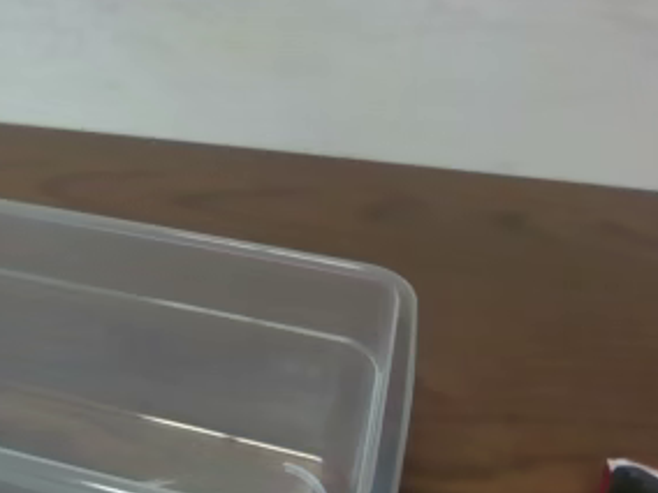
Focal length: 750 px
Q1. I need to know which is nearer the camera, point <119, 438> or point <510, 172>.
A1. point <119, 438>

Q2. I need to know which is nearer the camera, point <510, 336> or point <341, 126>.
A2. point <510, 336>

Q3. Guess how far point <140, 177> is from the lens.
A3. around 0.556 m

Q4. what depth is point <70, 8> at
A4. around 0.566 m

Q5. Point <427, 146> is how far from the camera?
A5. around 0.607 m

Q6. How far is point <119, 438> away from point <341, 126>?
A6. around 0.343 m

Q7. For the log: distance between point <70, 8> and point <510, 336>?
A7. around 0.405 m

